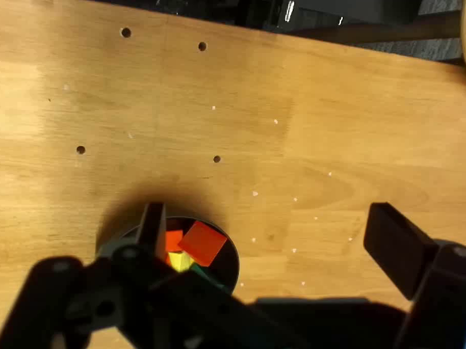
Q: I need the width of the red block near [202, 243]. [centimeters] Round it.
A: 4 cm
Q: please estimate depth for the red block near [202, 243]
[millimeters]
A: 440 mm
